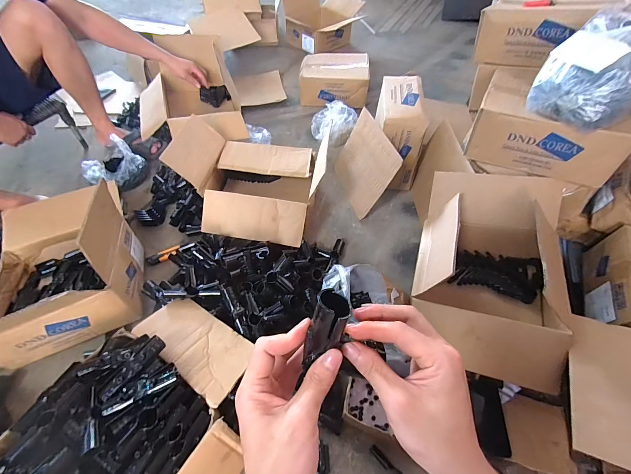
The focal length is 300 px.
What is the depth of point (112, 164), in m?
1.036
